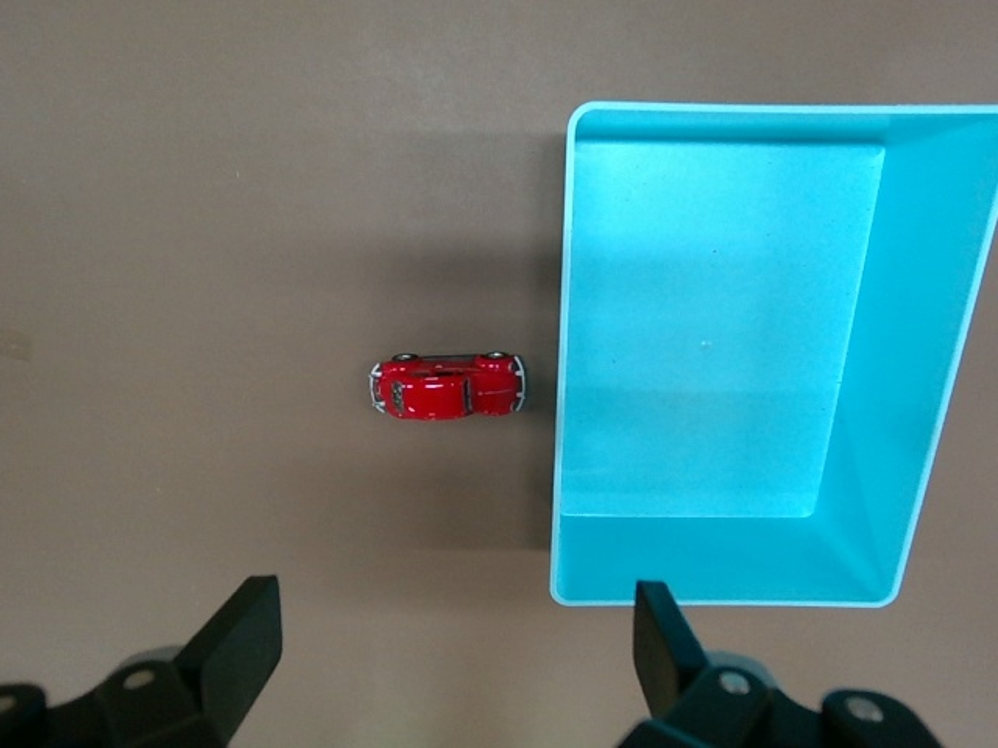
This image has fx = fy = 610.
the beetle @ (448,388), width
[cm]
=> 4.9 centimeters
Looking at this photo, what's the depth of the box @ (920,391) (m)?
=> 0.386 meters
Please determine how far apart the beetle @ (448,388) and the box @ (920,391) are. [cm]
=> 31.1 centimeters
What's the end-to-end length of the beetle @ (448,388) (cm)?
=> 11.5 centimeters
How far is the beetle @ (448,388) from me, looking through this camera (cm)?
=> 42.8 centimeters
